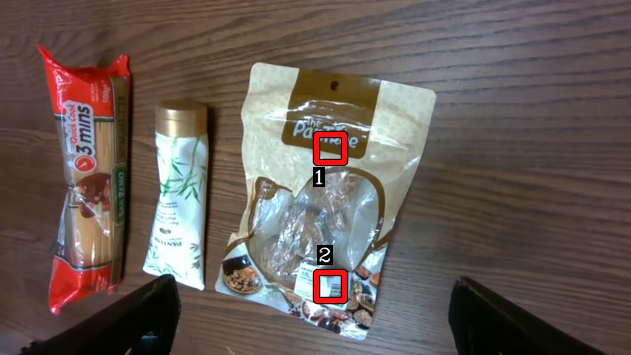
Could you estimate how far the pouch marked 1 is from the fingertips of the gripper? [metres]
0.176
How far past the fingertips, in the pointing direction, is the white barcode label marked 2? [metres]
0.146
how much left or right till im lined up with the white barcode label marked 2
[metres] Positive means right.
0.015
